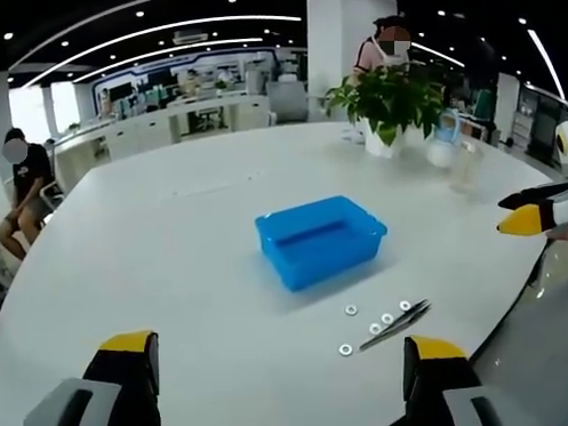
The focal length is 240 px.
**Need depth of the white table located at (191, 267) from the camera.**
14.0 inches

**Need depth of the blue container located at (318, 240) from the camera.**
15.8 inches

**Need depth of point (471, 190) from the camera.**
22.3 inches

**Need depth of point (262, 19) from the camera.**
154.9 inches

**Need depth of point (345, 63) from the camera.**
95.1 inches

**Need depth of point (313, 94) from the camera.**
122.1 inches

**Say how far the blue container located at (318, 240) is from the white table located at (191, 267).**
8.4 inches

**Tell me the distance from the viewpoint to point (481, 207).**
19.1 inches

